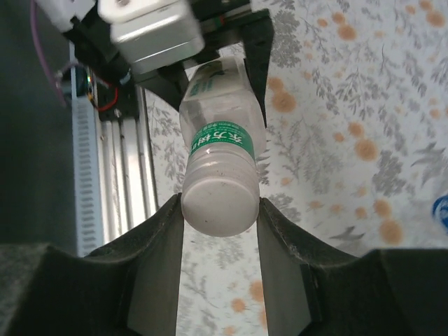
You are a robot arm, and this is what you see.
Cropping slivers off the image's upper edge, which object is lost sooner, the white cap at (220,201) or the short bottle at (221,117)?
The short bottle

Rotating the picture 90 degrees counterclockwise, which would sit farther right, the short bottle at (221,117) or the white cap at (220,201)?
The white cap

